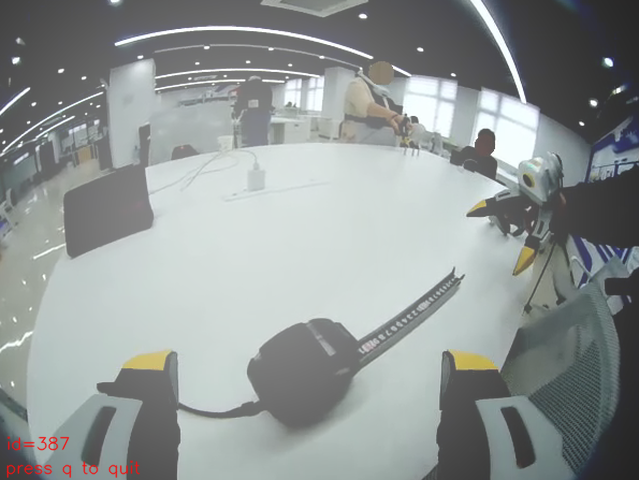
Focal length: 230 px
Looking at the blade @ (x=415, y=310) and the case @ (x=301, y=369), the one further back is the blade.
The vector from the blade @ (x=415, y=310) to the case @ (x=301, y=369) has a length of 195 mm.
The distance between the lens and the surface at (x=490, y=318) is 265 mm.
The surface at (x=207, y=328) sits 225 mm from the camera.
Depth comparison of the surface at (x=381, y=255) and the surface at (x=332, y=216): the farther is the surface at (x=332, y=216).
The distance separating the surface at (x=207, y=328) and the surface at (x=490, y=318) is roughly 398 mm.
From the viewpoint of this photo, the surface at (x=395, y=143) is 1660 mm away.
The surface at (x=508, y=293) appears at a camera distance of 313 mm.
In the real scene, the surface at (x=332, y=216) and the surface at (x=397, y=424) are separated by 402 mm, point to point.
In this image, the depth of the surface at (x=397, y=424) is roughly 153 mm.
